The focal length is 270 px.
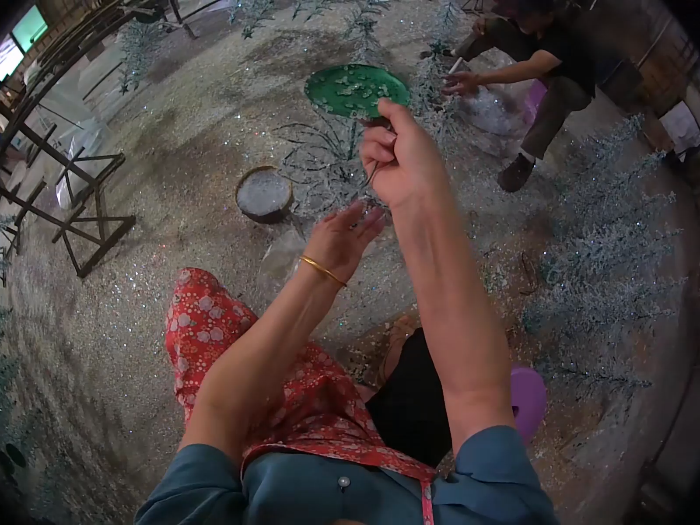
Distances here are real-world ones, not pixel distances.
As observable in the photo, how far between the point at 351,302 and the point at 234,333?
1.520 ft

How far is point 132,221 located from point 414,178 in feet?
3.587

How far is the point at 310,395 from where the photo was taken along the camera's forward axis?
381 mm

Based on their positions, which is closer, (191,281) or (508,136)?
(191,281)

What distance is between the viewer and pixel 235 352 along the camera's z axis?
27.2 centimetres

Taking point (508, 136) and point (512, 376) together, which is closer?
point (512, 376)

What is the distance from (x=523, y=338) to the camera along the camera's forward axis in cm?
75.2

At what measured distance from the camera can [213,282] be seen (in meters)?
0.363

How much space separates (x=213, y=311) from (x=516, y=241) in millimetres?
938

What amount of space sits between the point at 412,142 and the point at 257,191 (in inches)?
25.93

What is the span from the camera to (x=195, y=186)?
0.850 meters

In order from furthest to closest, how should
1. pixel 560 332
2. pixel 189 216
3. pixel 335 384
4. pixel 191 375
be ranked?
pixel 189 216, pixel 560 332, pixel 335 384, pixel 191 375

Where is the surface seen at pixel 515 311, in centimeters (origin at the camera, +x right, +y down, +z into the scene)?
(55.8, 16.6, 77.3)

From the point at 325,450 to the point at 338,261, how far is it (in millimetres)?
207

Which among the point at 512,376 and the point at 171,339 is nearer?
the point at 171,339

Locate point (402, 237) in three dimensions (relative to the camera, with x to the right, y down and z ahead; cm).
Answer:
(4.4, -2.2, 22.5)

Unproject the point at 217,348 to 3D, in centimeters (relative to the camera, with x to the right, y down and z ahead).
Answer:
(-18.2, 11.9, 32.5)

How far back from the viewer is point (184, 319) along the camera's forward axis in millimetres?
316

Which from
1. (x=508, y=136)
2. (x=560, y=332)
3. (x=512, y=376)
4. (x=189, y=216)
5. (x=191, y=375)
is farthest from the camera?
(x=508, y=136)

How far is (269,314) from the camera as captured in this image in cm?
28.3

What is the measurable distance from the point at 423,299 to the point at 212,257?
75.8cm

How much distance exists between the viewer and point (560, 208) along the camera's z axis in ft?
2.770

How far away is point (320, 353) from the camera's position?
1.896ft
